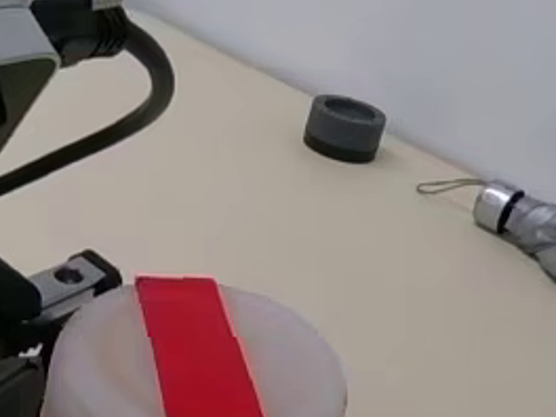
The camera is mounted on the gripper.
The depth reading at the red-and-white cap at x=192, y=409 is 0.104 meters.
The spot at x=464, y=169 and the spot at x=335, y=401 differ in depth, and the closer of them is the spot at x=335, y=401.
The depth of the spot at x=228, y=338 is 0.122 meters.
